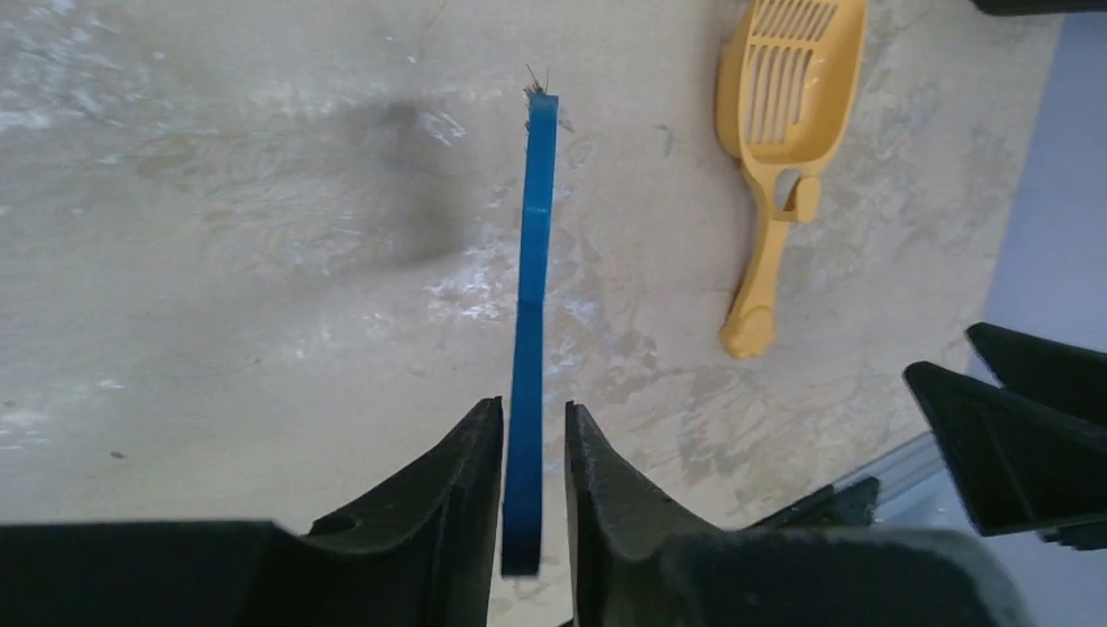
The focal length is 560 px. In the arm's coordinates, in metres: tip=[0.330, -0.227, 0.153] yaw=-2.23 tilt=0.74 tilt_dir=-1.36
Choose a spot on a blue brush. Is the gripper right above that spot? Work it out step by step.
Blue brush: at (520, 549)
Spot straight below the gripper: (387, 289)
Offset right in the image: about -0.020 m, after correcting for the viewing angle (in raw pixels, the point is right of the landing spot)
Offset up in the image: about -0.013 m
Image right, in the arm's axes = (cos(yaw), sin(yaw)) = (cos(-2.23), sin(-2.23)) = (-0.612, -0.790)
Image up, in the arm's axes = (-sin(yaw), cos(yaw)) = (0.790, -0.612)
Move = offset right * image right + offset up * image up = -0.020 * (-0.612, -0.790) + (-0.013) * (0.790, -0.612) = (0.002, 0.024) m
Target = tip + move = (0.330, -0.227) + (0.002, 0.024) = (0.332, -0.203) m
Distance to move = sqrt(0.002^2 + 0.024^2) = 0.024 m
Lined up (within 0.02 m)? 0.024 >= 0.02, so no
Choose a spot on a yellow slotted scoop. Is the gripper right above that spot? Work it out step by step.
Yellow slotted scoop: at (790, 65)
Spot straight below the gripper: (387, 289)
Offset right in the image: about 0.258 m
Offset up in the image: about 0.118 m
Image right, in the arm's axes = (cos(yaw), sin(yaw)) = (cos(-2.23), sin(-2.23)) = (-0.612, -0.790)
Image up, in the arm's axes = (-sin(yaw), cos(yaw)) = (0.790, -0.612)
Move = offset right * image right + offset up * image up = 0.258 * (-0.612, -0.790) + 0.118 * (0.790, -0.612) = (-0.065, -0.276) m
Target = tip + move = (0.330, -0.227) + (-0.065, -0.276) = (0.265, -0.503) m
Distance to move = sqrt((-0.065)^2 + (-0.276)^2) = 0.284 m
Lined up (within 0.02 m)? 0.284 >= 0.02, so no
